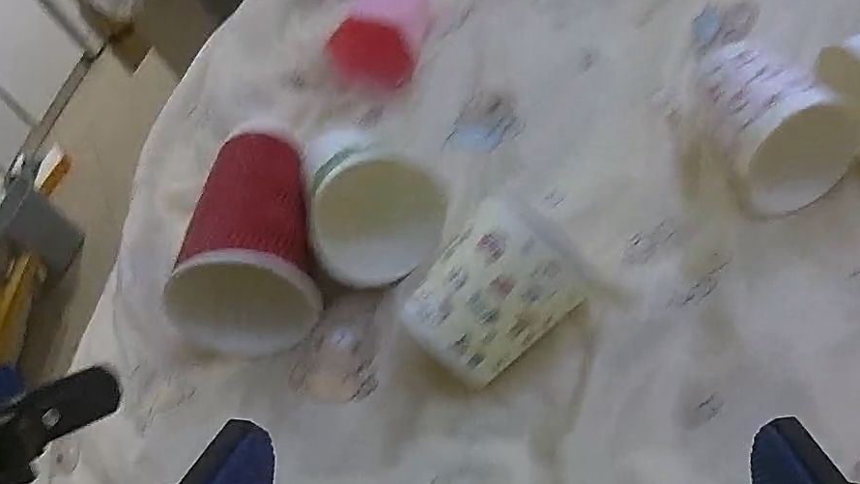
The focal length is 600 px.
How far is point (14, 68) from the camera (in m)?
1.752
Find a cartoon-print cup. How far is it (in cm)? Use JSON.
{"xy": [501, 280], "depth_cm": 24.3}
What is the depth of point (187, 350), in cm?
32.8
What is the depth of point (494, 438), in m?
0.256
